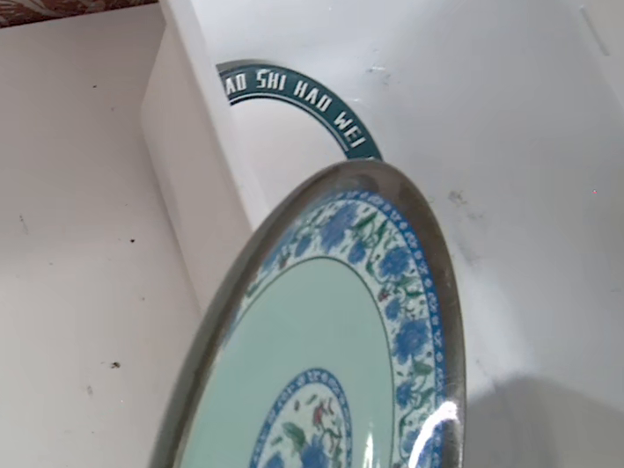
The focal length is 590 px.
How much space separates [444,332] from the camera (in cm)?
18.0

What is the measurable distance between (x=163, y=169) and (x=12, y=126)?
11.5cm

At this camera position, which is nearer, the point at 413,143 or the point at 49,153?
the point at 49,153

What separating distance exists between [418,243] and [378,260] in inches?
0.61

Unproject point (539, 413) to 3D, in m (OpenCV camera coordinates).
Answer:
(0.170, 0.136, 0.548)

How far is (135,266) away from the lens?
40.8 centimetres

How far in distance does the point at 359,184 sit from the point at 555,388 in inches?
18.39

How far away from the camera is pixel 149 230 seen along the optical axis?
0.424 m

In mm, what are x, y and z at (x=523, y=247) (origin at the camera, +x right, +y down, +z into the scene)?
(156, 12, 547)

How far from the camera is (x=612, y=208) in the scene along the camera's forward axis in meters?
0.495

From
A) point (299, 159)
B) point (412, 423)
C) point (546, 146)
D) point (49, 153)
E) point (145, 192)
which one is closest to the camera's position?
point (412, 423)

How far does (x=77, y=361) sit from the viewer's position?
0.366m

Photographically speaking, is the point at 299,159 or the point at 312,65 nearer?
the point at 299,159

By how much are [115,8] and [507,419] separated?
0.451m

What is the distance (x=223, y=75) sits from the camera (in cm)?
45.7

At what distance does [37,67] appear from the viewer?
41.9 centimetres

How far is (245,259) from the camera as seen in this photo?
0.327 ft

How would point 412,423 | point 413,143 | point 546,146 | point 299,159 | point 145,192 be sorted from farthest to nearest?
point 413,143, point 546,146, point 299,159, point 145,192, point 412,423

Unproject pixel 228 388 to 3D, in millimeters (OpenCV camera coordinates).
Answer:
(-16, 27, 111)

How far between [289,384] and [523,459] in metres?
0.450

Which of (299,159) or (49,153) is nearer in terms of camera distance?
(49,153)

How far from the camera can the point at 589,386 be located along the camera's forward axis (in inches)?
20.93
